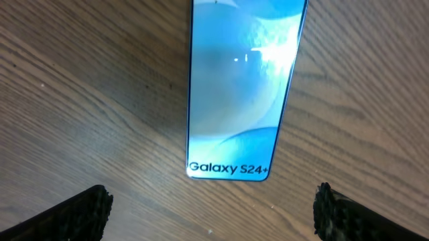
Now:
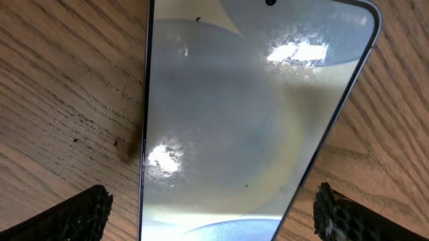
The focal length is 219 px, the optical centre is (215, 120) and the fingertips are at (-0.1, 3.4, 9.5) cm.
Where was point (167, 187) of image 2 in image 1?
[201, 112]
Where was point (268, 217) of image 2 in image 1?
[269, 126]
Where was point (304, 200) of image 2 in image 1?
[292, 115]
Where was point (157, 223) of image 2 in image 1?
[199, 140]
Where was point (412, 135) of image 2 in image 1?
[349, 59]
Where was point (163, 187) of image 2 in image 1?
[201, 111]
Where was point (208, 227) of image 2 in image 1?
[231, 138]
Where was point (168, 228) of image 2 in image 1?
[206, 143]
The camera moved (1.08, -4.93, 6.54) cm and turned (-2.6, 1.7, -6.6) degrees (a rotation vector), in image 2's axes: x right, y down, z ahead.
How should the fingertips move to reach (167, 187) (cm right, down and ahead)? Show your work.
In image 1: (201, 112)
Lens distortion: small
Corrected for the turn = (201, 112) rotated by (2.6, -1.7, 6.6) degrees = (196, 100)
Parallax in y = 100 - 187 = -87 px
Pixels from centre = 100 - 120 = -20 px
Depth = (focal length * move down - pixels from centre * move ahead) / parallax = (219 * (-4.93) - (-20) * 6.54) / (-87) = (-1079.67 - (-130.8)) / (-87) = -948.87 / (-87) = 10.9 cm
Right of the camera = (x - centre x) * depth / focal length = (167 - 215) * 10.9 / 219 = -2.4 cm
Down from the camera = (y - centre y) * depth / focal length = (187 - 120) * 10.9 / 219 = 3.3 cm
From the fingertips = (right, down, depth) - fingertips = (-2.4, 3.3, 10.9) - (-0.1, 3.4, 9.5) = (-2.3, -0.1, 1.4) cm
Between the fingers? maybe
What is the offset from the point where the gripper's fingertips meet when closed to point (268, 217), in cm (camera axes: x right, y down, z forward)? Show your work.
In image 1: (269, 126)
Lens distortion: small
Corrected for the turn = (269, 126) rotated by (2.6, -1.7, 6.6) degrees = (262, 122)
Parallax in y = 122 - 217 = -95 px
Pixels from centre = 122 - 120 = 2 px
Depth = (focal length * move down - pixels from centre * move ahead) / parallax = (219 * (-4.93) - 2 * 6.54) / (-95) = (-1079.67 - 13.08) / (-95) = -1092.75 / (-95) = 11.5 cm
Right of the camera = (x - centre x) * depth / focal length = (268 - 215) * 11.5 / 219 = 2.8 cm
Down from the camera = (y - centre y) * depth / focal length = (217 - 120) * 11.5 / 219 = 5.1 cm
From the fingertips = (right, down, depth) - fingertips = (2.8, 5.1, 11.5) - (-0.1, 3.4, 9.5) = (2.9, 1.7, 2.0) cm
Between the fingers? no
